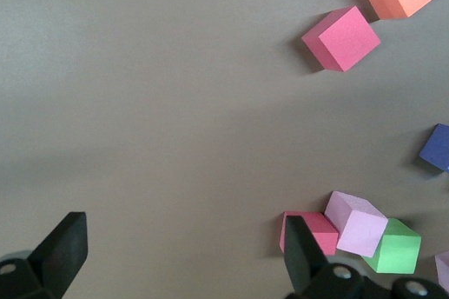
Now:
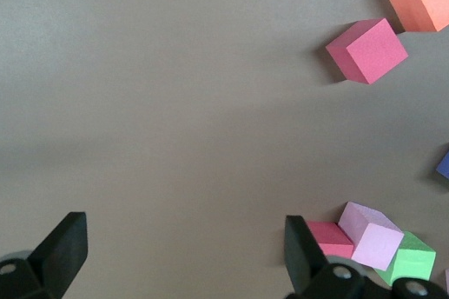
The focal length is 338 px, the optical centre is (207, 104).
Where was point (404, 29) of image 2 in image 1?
[378, 17]
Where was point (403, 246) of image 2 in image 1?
[388, 232]
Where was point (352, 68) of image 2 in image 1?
[326, 56]
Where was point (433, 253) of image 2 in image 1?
[419, 238]
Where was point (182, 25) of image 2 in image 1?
[159, 22]
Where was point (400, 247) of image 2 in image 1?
[385, 233]
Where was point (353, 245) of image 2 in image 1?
[337, 233]
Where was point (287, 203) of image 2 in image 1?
[273, 195]
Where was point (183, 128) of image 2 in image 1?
[165, 123]
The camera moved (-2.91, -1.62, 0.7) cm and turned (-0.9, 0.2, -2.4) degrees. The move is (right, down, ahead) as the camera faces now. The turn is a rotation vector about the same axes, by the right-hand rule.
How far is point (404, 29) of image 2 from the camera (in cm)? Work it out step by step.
In image 1: (378, 17)
Lens distortion: small
Corrected for the turn = (378, 17) rotated by (0.9, -0.2, 2.4) degrees = (381, 19)
Shift in x = 381 - 404 = -23 px
Pixels from centre = 381 - 207 = 174 px
Depth = (focal length * move right - pixels from centre * move ahead) / shift = (338 * (-2.91) - 174 * 0.7) / (-23) = (-983.58 - 121.8) / (-23) = -1105.38 / (-23) = 48.1 cm
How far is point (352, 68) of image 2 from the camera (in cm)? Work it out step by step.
In image 1: (326, 56)
Lens distortion: small
Corrected for the turn = (326, 56) rotated by (0.9, -0.2, 2.4) degrees = (327, 56)
Shift in x = 327 - 352 = -25 px
Pixels from centre = 327 - 207 = 120 px
Depth = (focal length * move right - pixels from centre * move ahead) / shift = (338 * (-2.91) - 120 * 0.7) / (-25) = (-983.58 - 84) / (-25) = -1067.58 / (-25) = 42.7 cm
